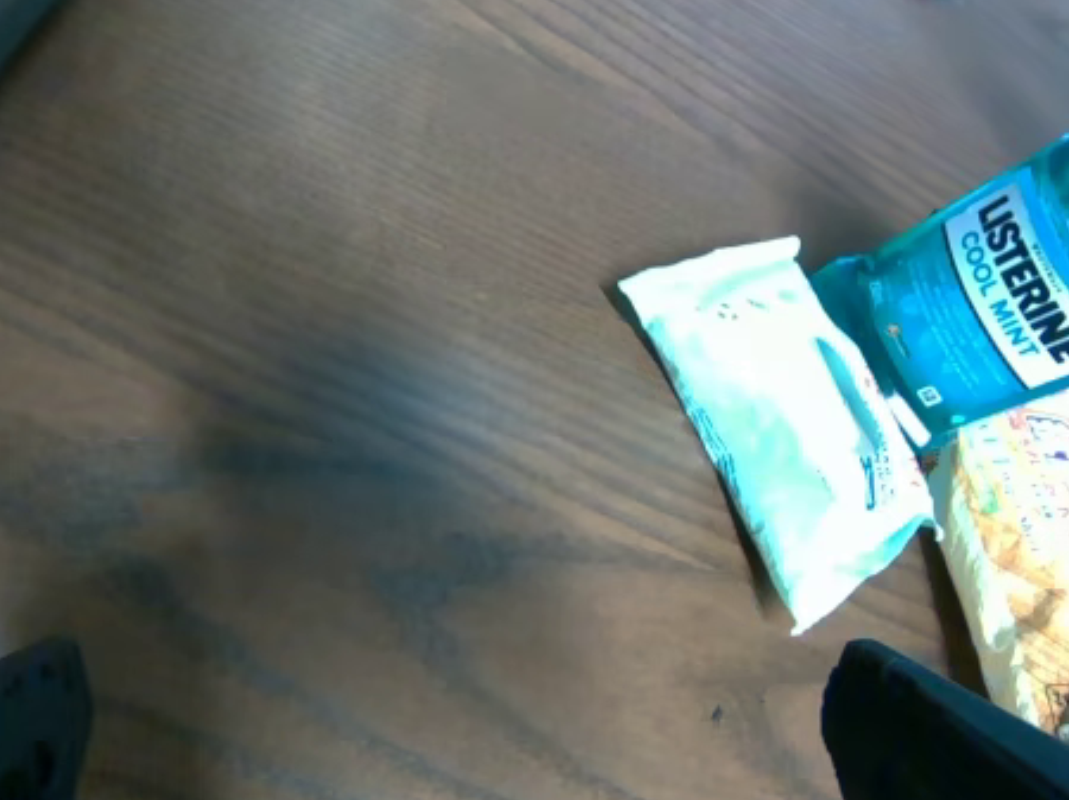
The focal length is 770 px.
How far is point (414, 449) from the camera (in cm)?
21.9
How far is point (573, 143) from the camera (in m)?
0.28
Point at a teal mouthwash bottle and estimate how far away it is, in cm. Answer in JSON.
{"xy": [1034, 290], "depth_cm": 22.2}
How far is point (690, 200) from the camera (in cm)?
29.8
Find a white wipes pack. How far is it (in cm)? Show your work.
Location: (770, 376)
Edge pixels: (707, 254), (869, 574)
Size in the image = sqrt((869 - 707)**2 + (574 - 254)**2) = 359 px
Actual size ~ 11.5 cm
Distance from the camera = focal length * actual size / size in the image = 770 * 11.5 / 359 = 24.7 cm
